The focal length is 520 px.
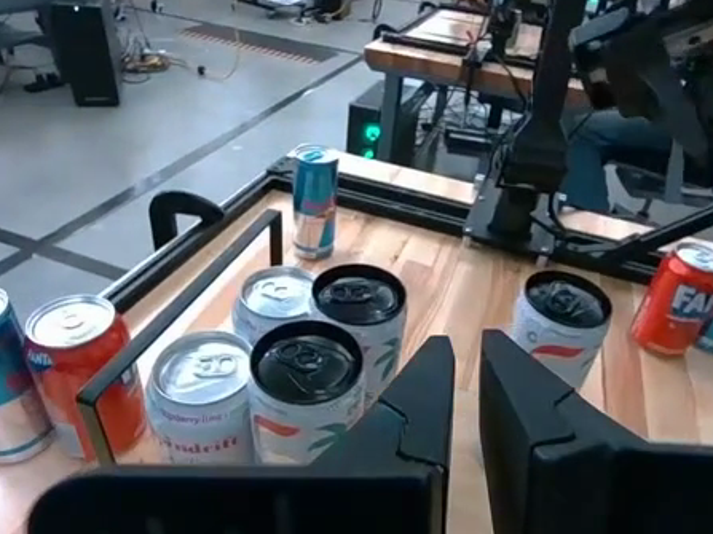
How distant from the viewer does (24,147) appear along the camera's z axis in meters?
2.942

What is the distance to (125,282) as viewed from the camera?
0.590 meters

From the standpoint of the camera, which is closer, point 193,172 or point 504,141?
point 504,141

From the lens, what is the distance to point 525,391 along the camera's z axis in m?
0.074

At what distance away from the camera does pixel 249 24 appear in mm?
5440

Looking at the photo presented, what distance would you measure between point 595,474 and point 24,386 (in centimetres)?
43.8

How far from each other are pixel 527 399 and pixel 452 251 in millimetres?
650

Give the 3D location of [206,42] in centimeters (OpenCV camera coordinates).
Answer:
(-137.0, -208.0, 491.8)

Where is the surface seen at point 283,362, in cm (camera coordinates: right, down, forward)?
(-3.4, 4.6, 25.3)

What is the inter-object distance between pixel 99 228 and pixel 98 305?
2142 mm

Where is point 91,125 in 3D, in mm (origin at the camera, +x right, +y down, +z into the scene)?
(-1575, -851, 3245)

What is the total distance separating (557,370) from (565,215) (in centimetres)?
53.3

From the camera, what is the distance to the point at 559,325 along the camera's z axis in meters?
0.302

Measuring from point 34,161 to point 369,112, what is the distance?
179.9 centimetres

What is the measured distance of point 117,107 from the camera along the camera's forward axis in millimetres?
3483

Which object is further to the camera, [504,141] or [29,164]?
[29,164]

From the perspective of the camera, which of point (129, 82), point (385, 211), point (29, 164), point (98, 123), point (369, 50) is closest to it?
point (385, 211)

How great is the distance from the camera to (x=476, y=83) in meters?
1.627

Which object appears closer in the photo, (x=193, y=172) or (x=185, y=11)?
(x=193, y=172)

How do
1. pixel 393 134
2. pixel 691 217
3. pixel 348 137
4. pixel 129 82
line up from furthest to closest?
pixel 129 82 → pixel 348 137 → pixel 393 134 → pixel 691 217

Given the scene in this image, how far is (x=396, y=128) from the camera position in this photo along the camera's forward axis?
210.5cm

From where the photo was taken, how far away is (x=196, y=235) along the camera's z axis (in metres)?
0.678

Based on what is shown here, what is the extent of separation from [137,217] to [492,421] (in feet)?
8.370
